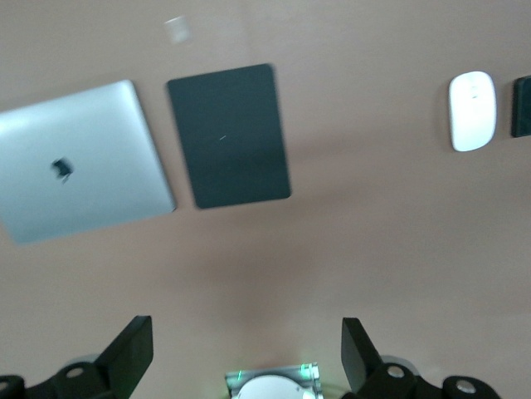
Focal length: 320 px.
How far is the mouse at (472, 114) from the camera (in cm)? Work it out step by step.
Physical size ≈ 11.1 cm
Edges: (471, 71), (474, 149)
Apparent size = sqrt((474 - 471)^2 + (149 - 71)^2) = 78 px
Distance = focal length * physical size / apparent size = 320 * 11.1 / 78 = 45.5 cm
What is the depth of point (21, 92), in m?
0.478
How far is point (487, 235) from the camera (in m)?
0.543
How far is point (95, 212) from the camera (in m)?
0.533
